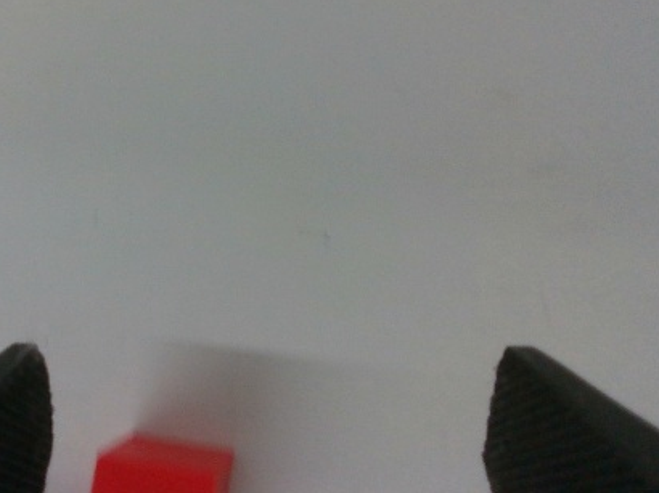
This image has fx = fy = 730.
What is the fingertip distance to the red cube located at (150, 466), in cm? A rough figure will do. It's 20 centimeters.
